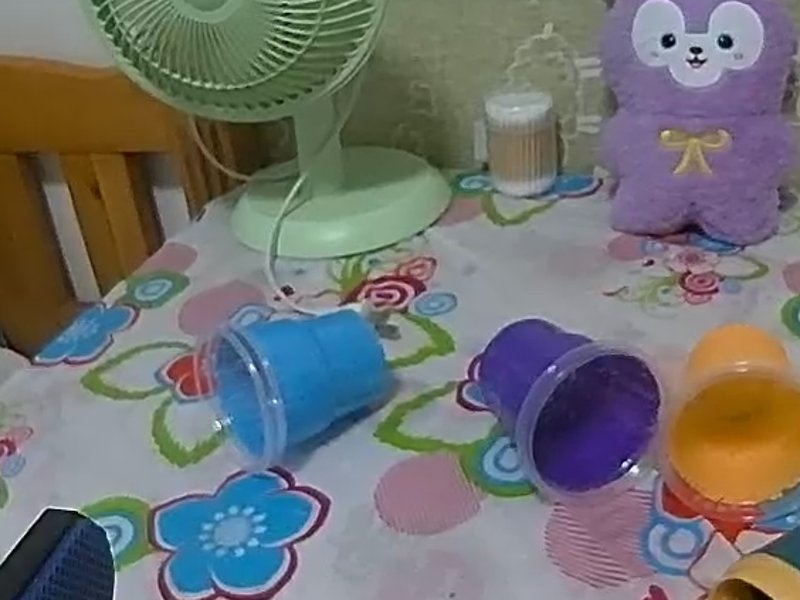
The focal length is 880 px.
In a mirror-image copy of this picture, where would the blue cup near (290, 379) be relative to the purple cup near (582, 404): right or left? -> Right.
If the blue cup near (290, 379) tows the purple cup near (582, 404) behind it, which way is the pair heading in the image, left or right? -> Left.
